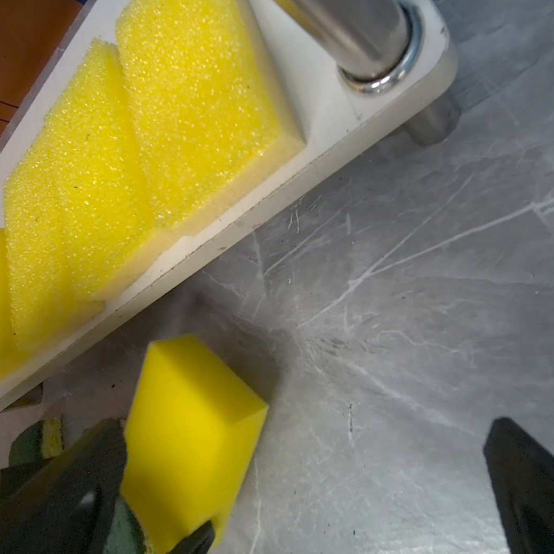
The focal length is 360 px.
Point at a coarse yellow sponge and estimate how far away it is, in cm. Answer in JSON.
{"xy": [117, 238], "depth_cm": 16.4}
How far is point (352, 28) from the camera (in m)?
0.097
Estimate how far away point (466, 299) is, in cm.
16.0
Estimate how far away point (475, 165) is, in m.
0.163
